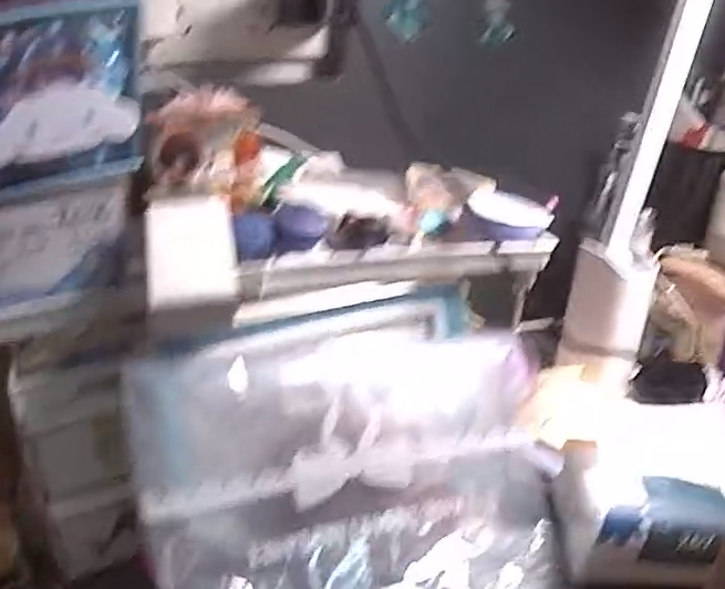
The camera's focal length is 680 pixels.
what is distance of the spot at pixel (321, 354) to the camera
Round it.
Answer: about 35 centimeters
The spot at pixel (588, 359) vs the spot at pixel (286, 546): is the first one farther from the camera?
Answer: yes
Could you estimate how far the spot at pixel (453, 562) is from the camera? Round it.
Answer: about 33 centimeters
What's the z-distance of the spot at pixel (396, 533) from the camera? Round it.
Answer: about 33 centimeters
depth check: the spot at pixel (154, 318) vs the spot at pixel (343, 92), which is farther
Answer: the spot at pixel (343, 92)
